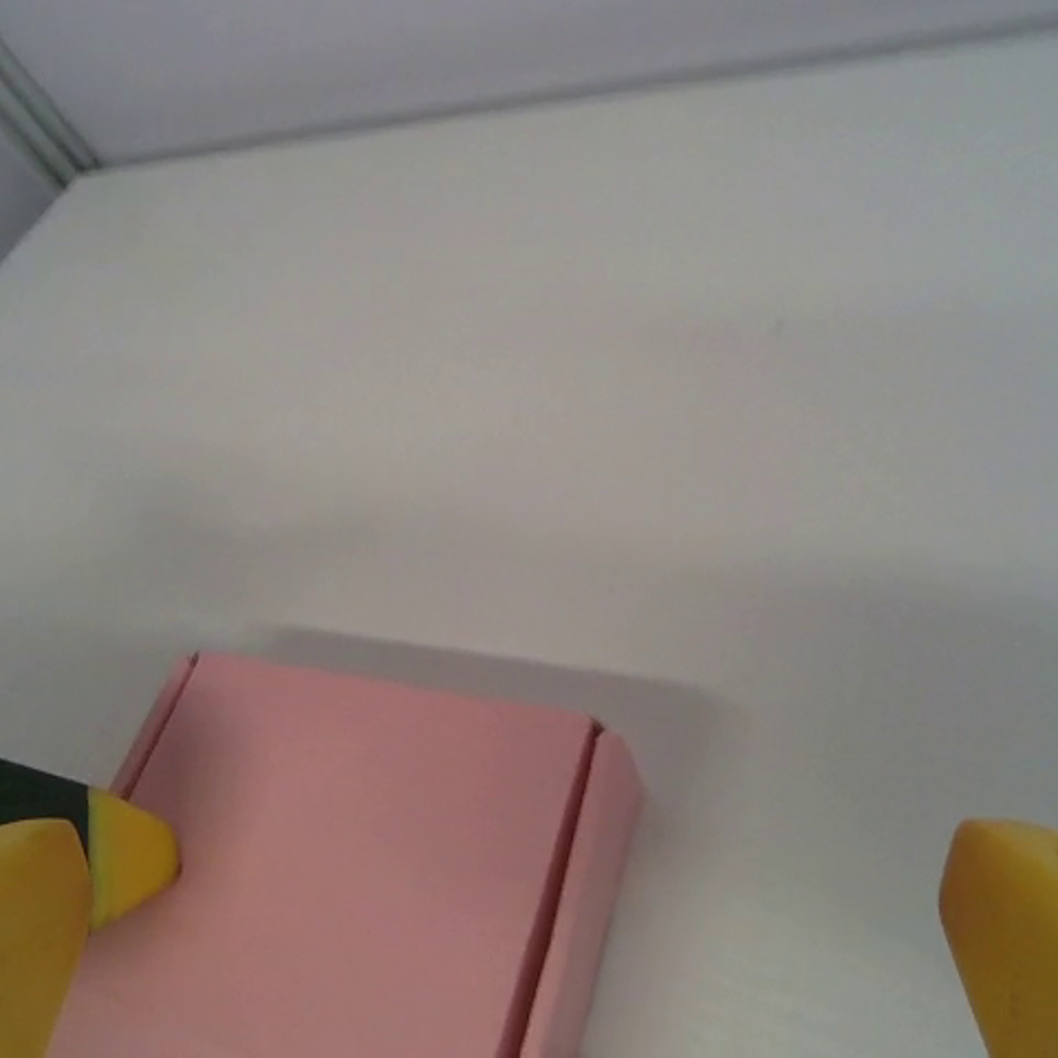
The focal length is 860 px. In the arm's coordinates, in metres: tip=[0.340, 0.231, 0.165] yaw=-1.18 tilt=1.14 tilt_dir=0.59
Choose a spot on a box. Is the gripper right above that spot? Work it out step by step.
Box: pixel (360, 862)
Where the gripper would land: (768, 1023)
Gap right in the picture ~ -0.093 m
Gap up in the picture ~ 0.038 m
Picture right, in the arm's axes = (cos(yaw), sin(yaw)) = (cos(-1.18), sin(-1.18)) = (0.381, -0.925)
Picture up, in the arm's axes = (-sin(yaw), cos(yaw)) = (0.925, 0.381)
Move = gap right * picture right + gap up * picture up = -0.093 * (0.381, -0.925) + 0.038 * (0.925, 0.381) = (0.000, 0.101) m
Goal = tip + move = (0.340, 0.231) + (0.000, 0.101) = (0.340, 0.332) m
Length of the move = sqrt(0.000**2 + 0.101**2) = 0.101 m
Lined up (within 0.02 m)? 0.101 >= 0.02, so no
